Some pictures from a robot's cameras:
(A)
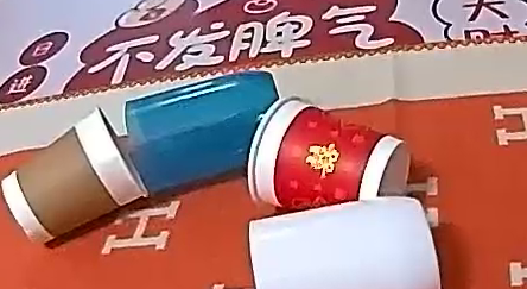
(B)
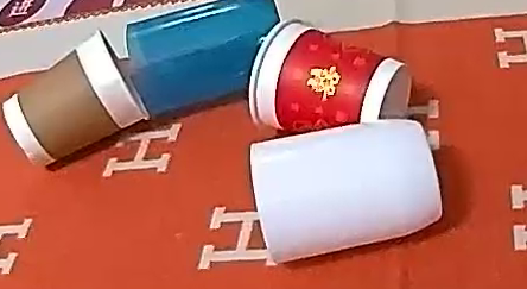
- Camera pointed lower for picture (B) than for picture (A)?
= yes
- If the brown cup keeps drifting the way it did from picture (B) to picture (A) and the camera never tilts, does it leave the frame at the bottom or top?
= bottom
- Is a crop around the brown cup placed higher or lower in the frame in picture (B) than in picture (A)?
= higher
